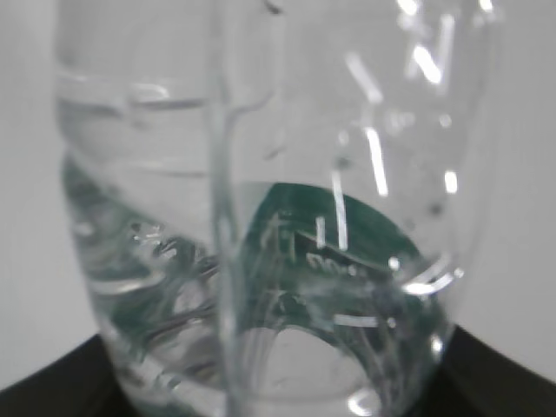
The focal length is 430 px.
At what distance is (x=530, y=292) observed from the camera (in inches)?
8.25

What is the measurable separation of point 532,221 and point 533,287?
32mm

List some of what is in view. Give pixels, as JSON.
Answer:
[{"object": "clear bottle", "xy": [261, 217]}]

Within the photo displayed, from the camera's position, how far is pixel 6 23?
235 millimetres

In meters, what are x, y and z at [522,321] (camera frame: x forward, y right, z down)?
(0.209, 0.118, 0.063)

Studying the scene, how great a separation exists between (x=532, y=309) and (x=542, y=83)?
11.1 cm

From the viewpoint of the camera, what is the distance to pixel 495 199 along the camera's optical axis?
223mm

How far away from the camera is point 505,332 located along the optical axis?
21.1 cm

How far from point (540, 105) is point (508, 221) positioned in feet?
0.195

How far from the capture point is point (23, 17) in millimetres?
234

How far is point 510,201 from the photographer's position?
217 mm

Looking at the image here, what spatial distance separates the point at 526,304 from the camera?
21.0 cm

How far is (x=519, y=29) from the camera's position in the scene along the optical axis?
219 millimetres

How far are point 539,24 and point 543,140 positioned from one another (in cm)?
5.8

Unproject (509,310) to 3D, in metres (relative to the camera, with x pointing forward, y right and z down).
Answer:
(0.213, 0.113, 0.058)
